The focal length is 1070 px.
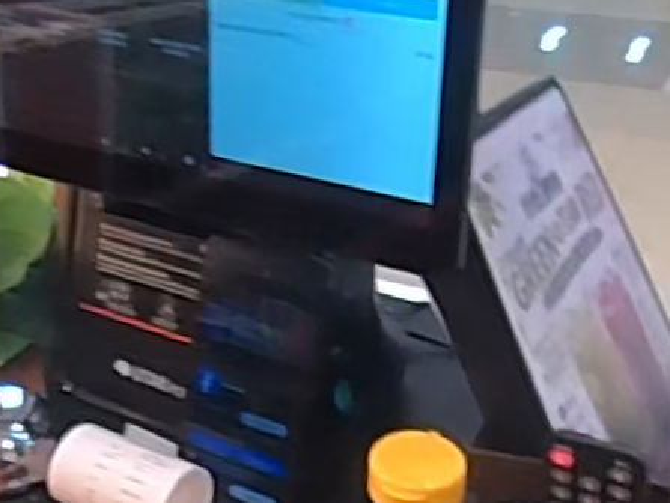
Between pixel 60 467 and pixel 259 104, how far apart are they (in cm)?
23.3

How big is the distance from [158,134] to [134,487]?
19.1 cm

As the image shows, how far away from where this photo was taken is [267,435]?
58.1 centimetres

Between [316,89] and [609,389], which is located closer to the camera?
[316,89]

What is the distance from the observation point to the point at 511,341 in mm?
556

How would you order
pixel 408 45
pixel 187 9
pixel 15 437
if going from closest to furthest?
pixel 408 45 → pixel 187 9 → pixel 15 437

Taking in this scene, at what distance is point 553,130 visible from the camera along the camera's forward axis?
0.684 m

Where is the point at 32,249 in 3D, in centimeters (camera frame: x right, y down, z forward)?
(-24.3, -0.2, 84.5)

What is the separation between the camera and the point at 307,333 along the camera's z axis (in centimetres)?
58.2

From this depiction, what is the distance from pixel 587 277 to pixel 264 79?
0.809 ft

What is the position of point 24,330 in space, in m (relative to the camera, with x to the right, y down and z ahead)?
(-0.274, 0.070, 0.929)

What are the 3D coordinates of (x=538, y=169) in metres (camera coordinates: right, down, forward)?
(0.122, -0.050, 0.650)

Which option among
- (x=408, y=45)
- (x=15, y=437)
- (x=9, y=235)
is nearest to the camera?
(x=408, y=45)

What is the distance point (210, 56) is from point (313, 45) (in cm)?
5.9

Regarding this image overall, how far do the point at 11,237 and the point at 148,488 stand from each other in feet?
1.148

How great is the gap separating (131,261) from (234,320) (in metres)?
0.086

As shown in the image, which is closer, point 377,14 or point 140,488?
point 377,14

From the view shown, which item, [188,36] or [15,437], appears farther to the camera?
[15,437]

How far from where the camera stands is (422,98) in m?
0.489

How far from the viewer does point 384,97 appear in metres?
0.503

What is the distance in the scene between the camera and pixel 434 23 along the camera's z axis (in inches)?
18.73

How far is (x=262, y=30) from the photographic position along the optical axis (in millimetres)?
525

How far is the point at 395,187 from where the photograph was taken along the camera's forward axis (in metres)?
0.513
